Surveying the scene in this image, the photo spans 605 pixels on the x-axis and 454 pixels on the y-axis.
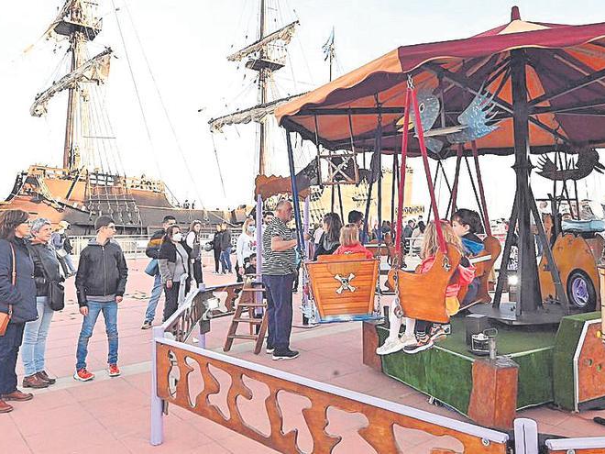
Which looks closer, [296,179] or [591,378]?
[591,378]

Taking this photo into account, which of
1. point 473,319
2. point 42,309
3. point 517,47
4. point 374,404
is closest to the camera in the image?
point 374,404

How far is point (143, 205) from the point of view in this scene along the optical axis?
138ft

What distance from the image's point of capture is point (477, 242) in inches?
207

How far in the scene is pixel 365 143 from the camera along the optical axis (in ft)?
27.5

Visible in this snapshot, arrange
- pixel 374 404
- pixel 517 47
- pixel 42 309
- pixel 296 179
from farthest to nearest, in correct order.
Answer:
pixel 296 179
pixel 42 309
pixel 517 47
pixel 374 404

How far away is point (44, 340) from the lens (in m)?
5.38

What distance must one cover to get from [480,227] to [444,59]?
2555 mm

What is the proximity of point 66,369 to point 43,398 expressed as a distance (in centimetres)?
110

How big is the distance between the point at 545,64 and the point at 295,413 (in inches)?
198

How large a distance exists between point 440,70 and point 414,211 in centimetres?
5283

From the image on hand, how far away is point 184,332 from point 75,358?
2.25 meters

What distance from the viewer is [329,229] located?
22.5 feet

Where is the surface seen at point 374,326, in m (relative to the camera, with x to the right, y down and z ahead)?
(0.78, 1.06, 5.34)

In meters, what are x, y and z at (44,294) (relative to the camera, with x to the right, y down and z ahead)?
(-2.57, 0.68, 5.21)

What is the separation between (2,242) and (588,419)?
204 inches

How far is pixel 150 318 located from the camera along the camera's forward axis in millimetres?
8421

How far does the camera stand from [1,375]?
4.60 m

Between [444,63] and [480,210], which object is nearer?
[444,63]

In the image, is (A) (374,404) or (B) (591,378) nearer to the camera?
(A) (374,404)

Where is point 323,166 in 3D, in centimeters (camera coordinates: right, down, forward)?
(26, -76, 628)

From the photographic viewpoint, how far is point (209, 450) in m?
3.60

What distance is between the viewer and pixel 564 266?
598 centimetres
